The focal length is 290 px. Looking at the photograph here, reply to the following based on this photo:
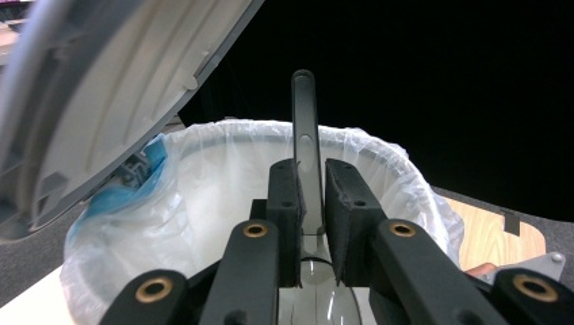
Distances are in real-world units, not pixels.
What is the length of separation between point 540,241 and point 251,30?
4.225ft

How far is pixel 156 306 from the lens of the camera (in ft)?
0.17

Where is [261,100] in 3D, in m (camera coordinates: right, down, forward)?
(-0.135, -0.330, 1.569)

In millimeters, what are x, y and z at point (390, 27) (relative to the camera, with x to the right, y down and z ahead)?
(381, -497, 1077)

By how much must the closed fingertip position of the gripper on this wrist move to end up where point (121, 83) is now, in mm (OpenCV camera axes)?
(-85, -44, 19)

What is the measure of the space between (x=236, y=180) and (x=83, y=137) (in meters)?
0.17

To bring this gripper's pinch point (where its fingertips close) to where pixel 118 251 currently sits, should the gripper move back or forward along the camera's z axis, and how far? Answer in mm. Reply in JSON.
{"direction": "forward", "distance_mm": 60}

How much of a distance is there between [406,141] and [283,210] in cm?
135.6

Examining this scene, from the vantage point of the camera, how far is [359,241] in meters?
0.08

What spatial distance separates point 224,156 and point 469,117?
1.16 m

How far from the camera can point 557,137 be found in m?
1.04

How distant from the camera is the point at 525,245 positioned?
1.513 feet

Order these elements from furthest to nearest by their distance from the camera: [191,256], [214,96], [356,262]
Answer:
1. [214,96]
2. [191,256]
3. [356,262]

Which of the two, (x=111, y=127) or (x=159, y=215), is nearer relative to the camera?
(x=111, y=127)

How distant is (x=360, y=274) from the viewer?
0.08m

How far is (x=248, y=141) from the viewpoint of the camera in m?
0.28

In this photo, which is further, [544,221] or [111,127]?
[544,221]

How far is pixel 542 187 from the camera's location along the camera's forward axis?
116.5cm

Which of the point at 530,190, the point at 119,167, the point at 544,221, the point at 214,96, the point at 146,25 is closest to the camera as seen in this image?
the point at 146,25

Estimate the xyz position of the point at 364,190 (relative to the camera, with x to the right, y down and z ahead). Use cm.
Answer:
(2.2, 0.8, 8.5)

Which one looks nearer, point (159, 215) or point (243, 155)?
point (159, 215)

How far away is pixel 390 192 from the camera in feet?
0.73

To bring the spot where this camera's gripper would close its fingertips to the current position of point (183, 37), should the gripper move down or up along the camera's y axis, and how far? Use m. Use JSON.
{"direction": "up", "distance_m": 0.076}

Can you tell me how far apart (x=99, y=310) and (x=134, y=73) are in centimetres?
11.1

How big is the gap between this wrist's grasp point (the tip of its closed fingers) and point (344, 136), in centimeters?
15.2

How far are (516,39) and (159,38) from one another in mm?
1171

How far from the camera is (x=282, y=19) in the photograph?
1.25 meters
